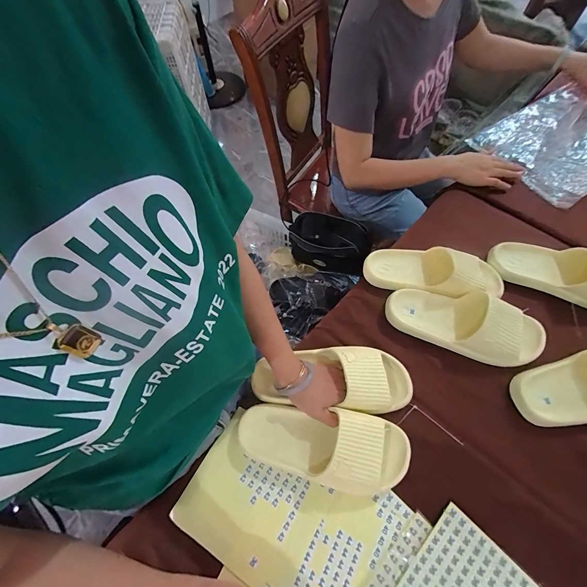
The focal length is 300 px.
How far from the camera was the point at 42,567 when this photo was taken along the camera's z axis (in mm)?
296

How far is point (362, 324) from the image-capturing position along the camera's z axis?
0.546 metres

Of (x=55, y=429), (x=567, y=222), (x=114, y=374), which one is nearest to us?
(x=55, y=429)

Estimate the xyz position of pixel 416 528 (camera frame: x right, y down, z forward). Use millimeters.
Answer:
(168, 324, 406)

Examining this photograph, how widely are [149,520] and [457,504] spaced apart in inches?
17.30

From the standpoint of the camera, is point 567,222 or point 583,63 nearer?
point 567,222

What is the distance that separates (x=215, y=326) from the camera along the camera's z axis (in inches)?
11.16

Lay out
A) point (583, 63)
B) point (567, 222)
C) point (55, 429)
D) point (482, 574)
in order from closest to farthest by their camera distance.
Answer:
1. point (55, 429)
2. point (482, 574)
3. point (567, 222)
4. point (583, 63)

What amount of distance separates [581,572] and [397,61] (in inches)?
36.58

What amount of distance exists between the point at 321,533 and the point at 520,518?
28.1 centimetres

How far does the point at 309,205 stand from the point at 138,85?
1065 mm

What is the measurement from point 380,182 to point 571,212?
0.445 m

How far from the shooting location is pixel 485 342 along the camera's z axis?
482mm

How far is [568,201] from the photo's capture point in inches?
27.63

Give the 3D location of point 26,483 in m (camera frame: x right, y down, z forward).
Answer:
(-0.165, 0.117, 0.182)

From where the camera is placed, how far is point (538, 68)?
983mm

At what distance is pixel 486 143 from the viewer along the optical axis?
2.731 ft

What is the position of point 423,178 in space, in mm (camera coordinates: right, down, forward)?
(315, -279, 715)

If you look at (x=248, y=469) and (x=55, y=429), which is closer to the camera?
(x=55, y=429)

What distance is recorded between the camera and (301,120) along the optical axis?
1085 mm

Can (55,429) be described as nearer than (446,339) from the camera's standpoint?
Yes

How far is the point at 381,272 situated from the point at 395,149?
46.8cm

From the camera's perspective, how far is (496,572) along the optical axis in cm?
37.9
